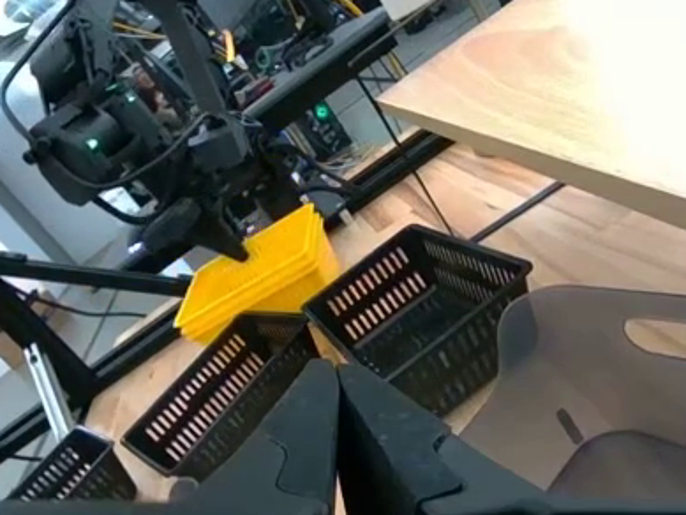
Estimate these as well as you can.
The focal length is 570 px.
What's the depth to the spot at [450, 90] in centimeters? Reply in plain English.
Answer:
About 32.1 cm.
The spot at [230, 276] — depth in centimeters? Reply in plain English.
Answer:
It's roughly 59.7 cm from the lens.
Could you estimate how far the spot at [498, 62] is from the camera in centimeters? Reply in plain English.
Answer:
About 31.7 cm.
What's the camera depth reading for the spot at [387, 214] in centimeters? Reply in plain English.
Answer:
About 67.3 cm.
Please tell me the depth of the spot at [581, 164] as seen from the camera. Report lengths in centimeters. Reply in plain English.
Answer:
18.0 cm, roughly.
Can you tell how far the spot at [194, 279] is from the camera in centimeters? Reply in plain English.
Answer:
It's about 60.4 cm away.
What's the depth to the spot at [279, 41] in centimeters? Reply in plain English.
Answer:
I'd say 148.3 cm.
How much is the distance from the spot at [450, 90] to the spot at [230, 276] in centimeters? Reply in plain English.
Answer:
Approximately 34.5 cm.
